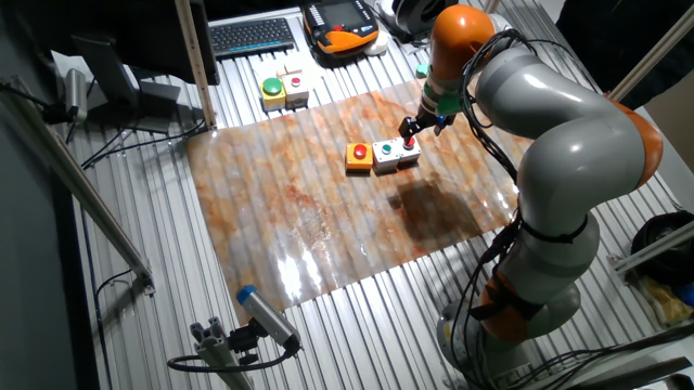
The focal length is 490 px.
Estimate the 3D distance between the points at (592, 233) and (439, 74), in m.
0.456
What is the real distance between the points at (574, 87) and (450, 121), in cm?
49.8
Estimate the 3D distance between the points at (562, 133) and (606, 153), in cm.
6.6
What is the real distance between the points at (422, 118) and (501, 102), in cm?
39.6
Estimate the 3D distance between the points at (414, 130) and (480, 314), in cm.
50.7
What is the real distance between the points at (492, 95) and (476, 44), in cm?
15.3
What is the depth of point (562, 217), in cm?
74.5
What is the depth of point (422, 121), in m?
1.244
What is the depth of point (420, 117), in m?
1.233
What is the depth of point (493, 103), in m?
0.859
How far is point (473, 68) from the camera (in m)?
1.010
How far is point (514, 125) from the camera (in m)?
0.850
